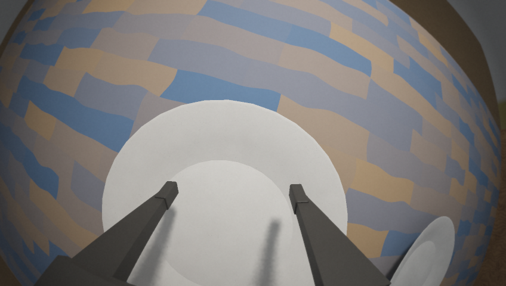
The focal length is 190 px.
Input: Is the plate located at <223, 195> within 0.04 metres of the gripper's line of approach?
Output: yes
Input: To center the gripper on the plate located at <427, 256>, go left or right?
Output: right
Input: How far is the spot at pixel <415, 95> laterally from where the fingertips are?
Output: 0.273 metres to the right
Input: State the up/down offset of the plate located at <427, 256> from the gripper's pointing line in the gripper's frame.
Output: 0.162 metres down
